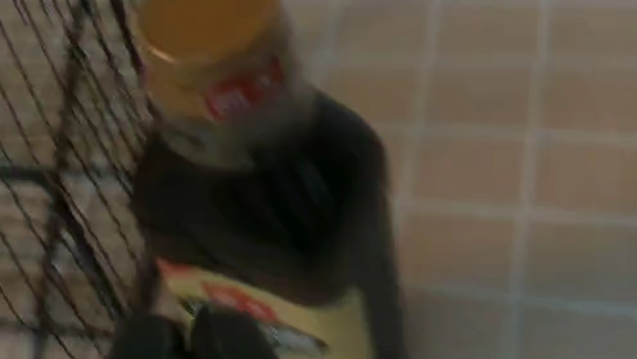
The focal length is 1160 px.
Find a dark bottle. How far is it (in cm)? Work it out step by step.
Pixel: (262, 214)
Endpoints: (140, 222), (387, 195)
Apparent size = √((387 − 140)² + (222 − 195)²) = 248 px
Real size ≈ 6.4 cm
Distance = focal length × real size ÷ apparent size = 1160 × 6.4 ÷ 248 = 29.9 cm
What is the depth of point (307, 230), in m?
0.285
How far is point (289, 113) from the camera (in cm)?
26.8
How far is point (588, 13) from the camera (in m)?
0.522
